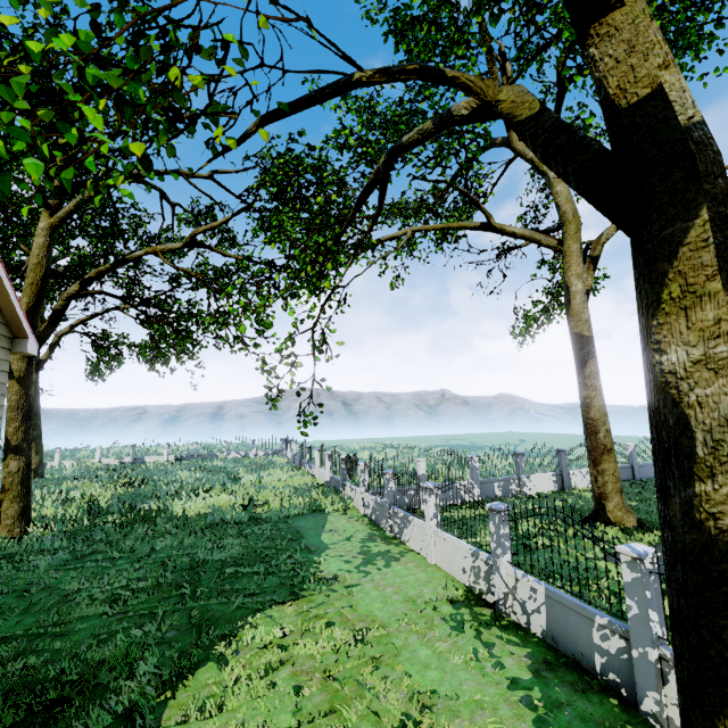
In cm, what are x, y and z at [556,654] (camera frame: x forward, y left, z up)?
(691, -366, -552)

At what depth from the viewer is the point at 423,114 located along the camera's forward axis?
14656mm

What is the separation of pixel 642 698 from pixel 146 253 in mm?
18741

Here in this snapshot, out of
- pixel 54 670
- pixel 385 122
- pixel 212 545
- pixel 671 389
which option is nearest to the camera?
pixel 671 389

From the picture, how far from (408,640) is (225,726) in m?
3.59

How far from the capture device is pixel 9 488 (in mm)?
14023

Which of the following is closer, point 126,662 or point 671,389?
point 671,389

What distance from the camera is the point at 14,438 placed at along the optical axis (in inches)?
558

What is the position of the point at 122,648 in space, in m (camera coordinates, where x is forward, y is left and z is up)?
(7.08, 4.70, -5.54)

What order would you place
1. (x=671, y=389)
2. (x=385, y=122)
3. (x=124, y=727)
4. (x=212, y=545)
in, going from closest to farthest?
(x=671, y=389), (x=124, y=727), (x=212, y=545), (x=385, y=122)

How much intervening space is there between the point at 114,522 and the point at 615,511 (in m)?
20.7

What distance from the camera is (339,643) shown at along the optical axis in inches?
279

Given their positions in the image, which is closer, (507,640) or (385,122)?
(507,640)

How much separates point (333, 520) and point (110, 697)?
429 inches

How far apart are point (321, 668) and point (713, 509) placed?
697 centimetres

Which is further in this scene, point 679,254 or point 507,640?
point 507,640

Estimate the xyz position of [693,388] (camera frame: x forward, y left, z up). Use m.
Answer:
(2.29, -2.07, -0.15)

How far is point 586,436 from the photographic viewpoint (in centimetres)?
1555

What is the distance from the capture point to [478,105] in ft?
14.2

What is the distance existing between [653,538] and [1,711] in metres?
18.0

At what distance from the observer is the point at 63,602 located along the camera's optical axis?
920 cm

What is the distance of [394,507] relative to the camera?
14156 millimetres

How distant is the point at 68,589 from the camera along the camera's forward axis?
9930 mm
